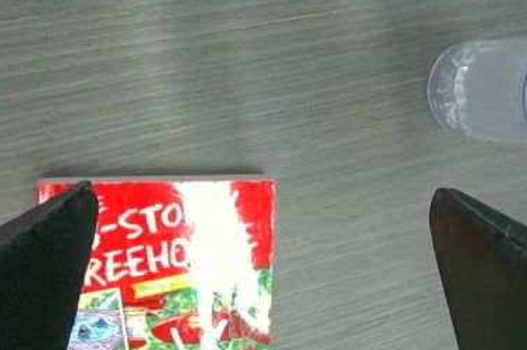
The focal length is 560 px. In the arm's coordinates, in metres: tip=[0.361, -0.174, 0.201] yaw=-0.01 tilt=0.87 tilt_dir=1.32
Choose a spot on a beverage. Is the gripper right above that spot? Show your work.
Beverage: pixel (500, 91)
Where the gripper would land: (188, 144)
Gap right in the picture: about 0.156 m
Gap up in the picture: about 0.031 m
Picture right, in the arm's axes = (cos(yaw), sin(yaw)) = (cos(-0.01), sin(-0.01)) = (1.000, -0.010)
Picture up, in the arm's axes = (-sin(yaw), cos(yaw)) = (0.010, 1.000)
Move = gap right * picture right + gap up * picture up = 0.156 * (1.000, -0.010) + 0.031 * (0.010, 1.000) = (0.156, 0.029) m
New position = tip + move = (0.361, -0.174) + (0.156, 0.029) = (0.517, -0.145) m
Distance to move = sqrt(0.156^2 + 0.029^2) = 0.159 m
Lined up (within 0.02 m)? 0.159 >= 0.02, so no
